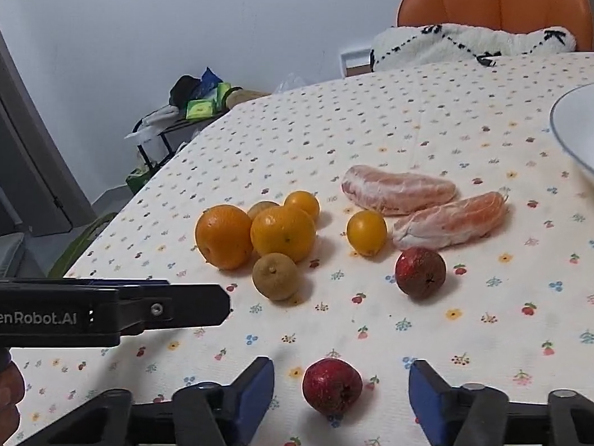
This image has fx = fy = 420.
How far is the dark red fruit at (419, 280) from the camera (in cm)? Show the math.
Actual size ≈ 2.5 cm
Endpoints: (418, 299), (422, 248)
Size in pixels = sqrt((422 - 418)^2 + (299 - 248)^2) = 51 px
Depth = focal length * actual size / size in pixels = 420 * 2.5 / 51 = 20.6 cm
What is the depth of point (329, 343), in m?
0.206
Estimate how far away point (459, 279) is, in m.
0.213
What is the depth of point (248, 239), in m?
0.263
